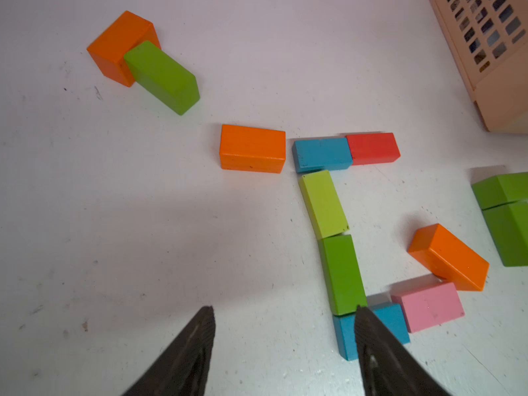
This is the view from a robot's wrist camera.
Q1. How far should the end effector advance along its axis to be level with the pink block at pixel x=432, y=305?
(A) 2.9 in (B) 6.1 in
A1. A

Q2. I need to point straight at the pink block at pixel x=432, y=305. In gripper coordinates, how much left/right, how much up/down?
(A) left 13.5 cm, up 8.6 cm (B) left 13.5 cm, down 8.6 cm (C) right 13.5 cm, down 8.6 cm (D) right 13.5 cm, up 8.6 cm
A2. C

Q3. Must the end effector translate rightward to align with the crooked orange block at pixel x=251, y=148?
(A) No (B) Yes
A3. A

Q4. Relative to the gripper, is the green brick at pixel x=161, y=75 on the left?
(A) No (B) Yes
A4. B

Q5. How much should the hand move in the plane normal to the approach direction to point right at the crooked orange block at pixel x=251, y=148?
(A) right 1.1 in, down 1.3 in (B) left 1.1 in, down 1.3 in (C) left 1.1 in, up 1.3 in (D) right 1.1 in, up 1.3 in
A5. C

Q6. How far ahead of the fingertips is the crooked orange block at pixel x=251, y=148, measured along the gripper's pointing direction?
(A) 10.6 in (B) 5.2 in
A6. B

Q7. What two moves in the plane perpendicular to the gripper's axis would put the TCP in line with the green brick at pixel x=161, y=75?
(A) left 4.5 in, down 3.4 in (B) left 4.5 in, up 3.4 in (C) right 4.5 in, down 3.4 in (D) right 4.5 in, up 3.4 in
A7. B

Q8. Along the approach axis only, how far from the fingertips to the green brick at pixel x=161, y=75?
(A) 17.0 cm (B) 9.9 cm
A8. A

